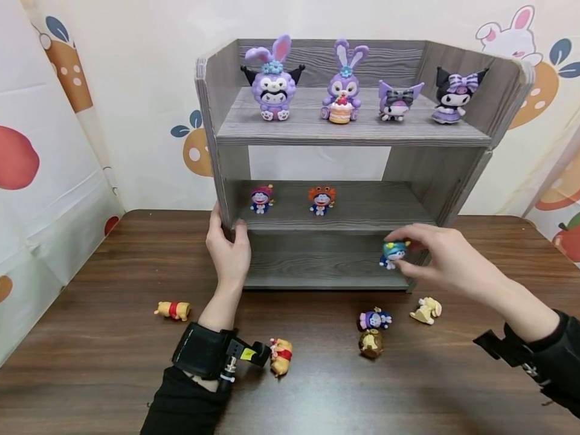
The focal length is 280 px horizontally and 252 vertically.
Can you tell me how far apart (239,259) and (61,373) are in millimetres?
315

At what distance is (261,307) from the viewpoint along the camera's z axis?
19.04 inches

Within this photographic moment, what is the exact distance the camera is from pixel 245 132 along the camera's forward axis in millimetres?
314

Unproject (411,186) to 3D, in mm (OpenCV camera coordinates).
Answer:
(213, -60, 499)

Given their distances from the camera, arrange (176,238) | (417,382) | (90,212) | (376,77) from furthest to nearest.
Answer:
(176,238) → (90,212) → (376,77) → (417,382)

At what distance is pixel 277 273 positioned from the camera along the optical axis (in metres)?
0.519

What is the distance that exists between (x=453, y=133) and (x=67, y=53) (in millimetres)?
642

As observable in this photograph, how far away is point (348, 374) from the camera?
1.315 ft

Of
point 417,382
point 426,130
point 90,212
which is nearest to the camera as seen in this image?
point 426,130

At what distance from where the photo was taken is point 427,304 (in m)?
0.476

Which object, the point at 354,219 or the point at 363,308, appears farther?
the point at 363,308

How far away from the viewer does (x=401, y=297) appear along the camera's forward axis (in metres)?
0.512

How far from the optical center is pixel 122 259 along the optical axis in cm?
56.4

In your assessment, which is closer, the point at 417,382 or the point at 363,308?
the point at 417,382

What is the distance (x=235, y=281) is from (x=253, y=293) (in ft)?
0.555

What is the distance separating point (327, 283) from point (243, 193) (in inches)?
9.25

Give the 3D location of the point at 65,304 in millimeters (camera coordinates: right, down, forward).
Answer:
(-392, 168, 479)

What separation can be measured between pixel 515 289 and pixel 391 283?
25.1 centimetres

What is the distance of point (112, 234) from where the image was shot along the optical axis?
2.043ft

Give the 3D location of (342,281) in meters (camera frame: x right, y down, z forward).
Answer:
(0.095, 0.131, 0.519)

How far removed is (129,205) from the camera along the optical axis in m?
0.686

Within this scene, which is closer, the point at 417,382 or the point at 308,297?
the point at 417,382

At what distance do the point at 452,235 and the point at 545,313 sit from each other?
109 millimetres
